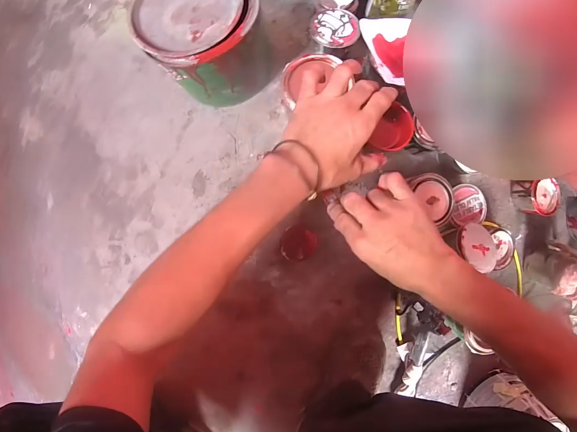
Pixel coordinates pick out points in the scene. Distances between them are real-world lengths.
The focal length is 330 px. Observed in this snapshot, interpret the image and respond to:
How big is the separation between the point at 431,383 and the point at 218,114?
0.65 metres

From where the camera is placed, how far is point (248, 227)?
301mm

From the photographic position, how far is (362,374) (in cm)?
55.1

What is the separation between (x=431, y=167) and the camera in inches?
20.83

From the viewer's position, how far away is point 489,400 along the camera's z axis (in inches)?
18.51

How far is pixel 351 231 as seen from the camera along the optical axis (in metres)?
0.35

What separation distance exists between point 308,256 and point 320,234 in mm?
43

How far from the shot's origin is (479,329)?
0.883ft

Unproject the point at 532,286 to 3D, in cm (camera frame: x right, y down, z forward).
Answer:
(50.0, 13.0, 54.0)

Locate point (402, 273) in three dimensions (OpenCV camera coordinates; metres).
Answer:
(0.117, 0.058, 0.323)

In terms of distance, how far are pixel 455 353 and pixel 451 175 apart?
0.34 meters

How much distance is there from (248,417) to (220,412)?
2.28 inches

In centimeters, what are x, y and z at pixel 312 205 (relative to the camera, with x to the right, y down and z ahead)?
(4.0, -1.6, 54.4)

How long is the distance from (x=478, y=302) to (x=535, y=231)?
42.2 centimetres

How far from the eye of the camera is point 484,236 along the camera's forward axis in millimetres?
439

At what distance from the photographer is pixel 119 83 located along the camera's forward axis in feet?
1.86

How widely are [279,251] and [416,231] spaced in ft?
0.91

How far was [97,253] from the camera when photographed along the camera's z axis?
1.897 feet
